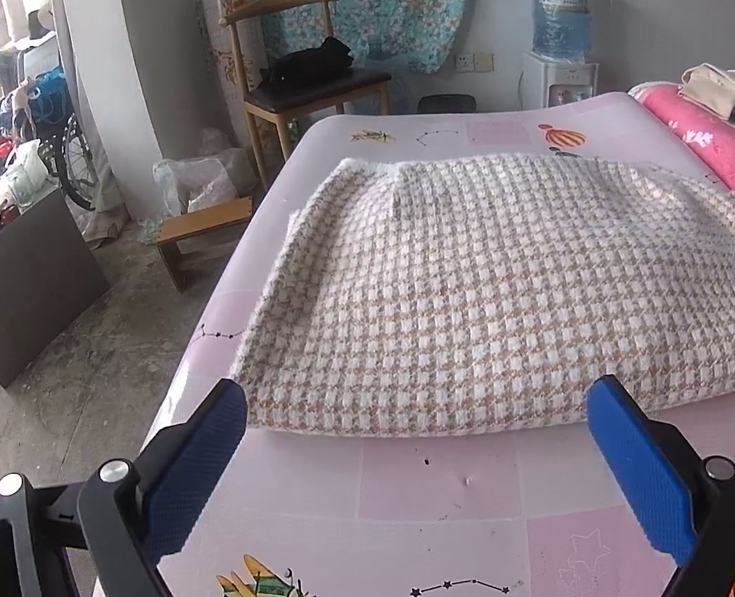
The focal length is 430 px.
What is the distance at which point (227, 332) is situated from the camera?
360 mm

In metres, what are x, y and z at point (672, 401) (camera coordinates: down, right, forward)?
(0.071, 0.192, 0.217)

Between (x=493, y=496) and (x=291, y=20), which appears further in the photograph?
(x=291, y=20)

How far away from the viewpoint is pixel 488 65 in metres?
1.628

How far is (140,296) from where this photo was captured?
1223mm

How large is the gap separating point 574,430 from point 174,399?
29.7cm

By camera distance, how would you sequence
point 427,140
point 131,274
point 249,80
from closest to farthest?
1. point 427,140
2. point 131,274
3. point 249,80

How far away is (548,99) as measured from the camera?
4.887 feet

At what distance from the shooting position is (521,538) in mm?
203

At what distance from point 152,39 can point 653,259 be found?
65.47 inches

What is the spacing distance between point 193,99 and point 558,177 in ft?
5.370

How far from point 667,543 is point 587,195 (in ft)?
1.022

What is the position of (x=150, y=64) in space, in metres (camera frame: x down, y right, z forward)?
(-0.817, -0.816, 1.237)

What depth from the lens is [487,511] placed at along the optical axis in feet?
0.719

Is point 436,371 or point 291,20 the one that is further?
point 291,20

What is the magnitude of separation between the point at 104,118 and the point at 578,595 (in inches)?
71.01

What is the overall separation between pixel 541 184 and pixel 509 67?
165.7cm

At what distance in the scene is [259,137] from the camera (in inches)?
59.11

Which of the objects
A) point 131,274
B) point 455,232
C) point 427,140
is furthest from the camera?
point 131,274

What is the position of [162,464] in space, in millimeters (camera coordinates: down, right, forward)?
(35, -44, 78)

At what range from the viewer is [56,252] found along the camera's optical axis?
106.5 cm

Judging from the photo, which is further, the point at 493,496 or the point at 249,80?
the point at 249,80

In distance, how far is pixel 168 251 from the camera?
114.1 cm
